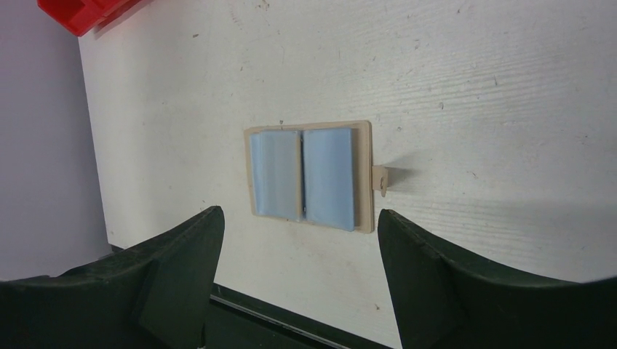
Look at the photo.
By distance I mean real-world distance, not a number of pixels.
<question>Distance between point (x=438, y=253) and point (x=86, y=214) please</question>
<answer>808 mm.</answer>
<question>Distance between point (x=45, y=49) and point (x=487, y=215) please</question>
<answer>825 mm.</answer>
<question>Distance between point (x=458, y=32) and point (x=535, y=158) please</question>
<answer>106 mm.</answer>
<question>From the camera's point of view, is point (x=242, y=153) more than 300 mm away? Write 1 for yes and 0 for no.</question>
<answer>1</answer>
<question>How far is point (x=535, y=158) from me, looking through this camera?</question>
<answer>213 mm.</answer>
<question>Where along the depth axis is point (x=458, y=32), counting from the camera?</question>
<answer>231 mm.</answer>
